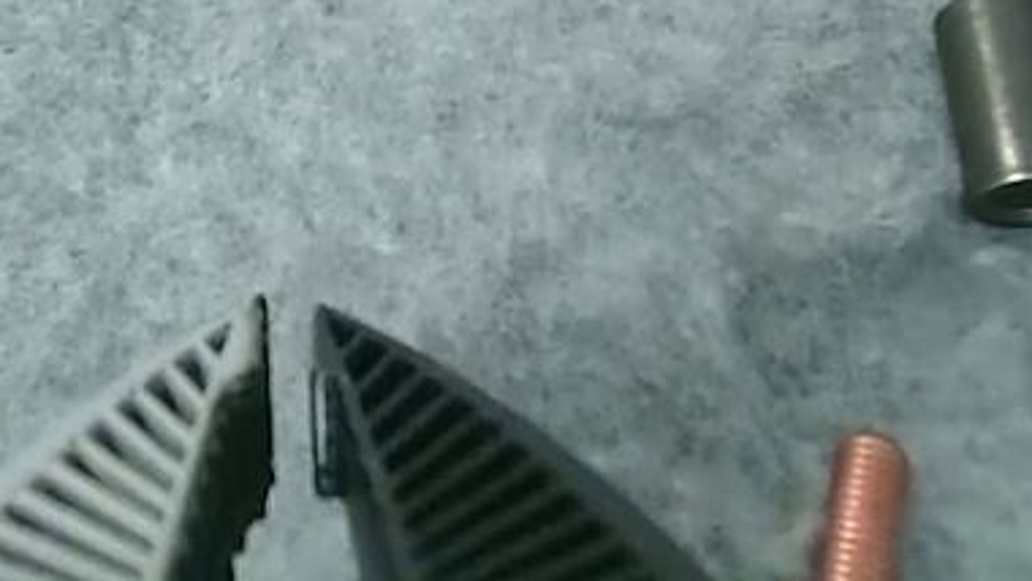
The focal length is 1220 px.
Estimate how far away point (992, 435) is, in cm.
17.4
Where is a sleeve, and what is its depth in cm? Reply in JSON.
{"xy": [1017, 107], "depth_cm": 18.3}
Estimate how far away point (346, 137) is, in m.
0.20
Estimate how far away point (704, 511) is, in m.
0.17
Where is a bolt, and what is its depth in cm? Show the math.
Pixel: (856, 541)
Edge pixels: (817, 550), (899, 564)
Size in the image = sqrt((899 - 817)^2 + (564 - 550)^2) = 83 px
Real size ≈ 1.0 cm
Depth = focal length * real size / size in the image = 1220 * 1.0 / 83 = 14.7 cm
